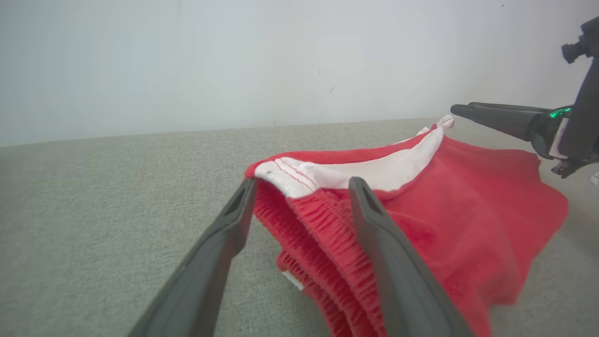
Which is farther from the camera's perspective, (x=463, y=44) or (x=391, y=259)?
(x=463, y=44)

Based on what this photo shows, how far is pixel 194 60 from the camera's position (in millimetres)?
384

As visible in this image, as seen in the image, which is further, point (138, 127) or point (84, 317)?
point (138, 127)

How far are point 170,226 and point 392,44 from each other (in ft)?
1.712

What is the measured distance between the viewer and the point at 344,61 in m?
0.460

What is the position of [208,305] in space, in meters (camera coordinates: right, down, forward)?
(-0.026, 0.036, 0.063)

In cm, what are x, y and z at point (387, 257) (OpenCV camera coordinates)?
(2.7, 2.5, 7.1)

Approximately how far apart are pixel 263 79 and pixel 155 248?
0.373 m

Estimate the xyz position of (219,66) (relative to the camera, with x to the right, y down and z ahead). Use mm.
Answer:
(-146, -201, 401)

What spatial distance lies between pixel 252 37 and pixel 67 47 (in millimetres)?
284

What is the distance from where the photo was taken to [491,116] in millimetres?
246

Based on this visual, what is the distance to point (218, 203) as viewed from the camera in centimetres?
19.2

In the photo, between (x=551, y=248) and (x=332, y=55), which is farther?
(x=332, y=55)

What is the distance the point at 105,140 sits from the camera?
10.20 inches

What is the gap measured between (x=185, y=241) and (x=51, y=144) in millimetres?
238

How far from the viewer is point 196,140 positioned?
27.8 centimetres

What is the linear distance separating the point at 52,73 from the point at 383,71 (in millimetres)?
602

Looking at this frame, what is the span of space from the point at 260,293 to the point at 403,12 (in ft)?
1.783

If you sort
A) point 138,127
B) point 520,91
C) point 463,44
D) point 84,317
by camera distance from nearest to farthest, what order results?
1. point 84,317
2. point 138,127
3. point 463,44
4. point 520,91

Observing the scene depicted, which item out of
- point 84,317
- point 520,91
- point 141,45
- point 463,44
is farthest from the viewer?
point 520,91

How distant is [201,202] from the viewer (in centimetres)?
19.1

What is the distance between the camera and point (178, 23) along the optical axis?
1.138ft

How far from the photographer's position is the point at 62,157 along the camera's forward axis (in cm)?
22.6
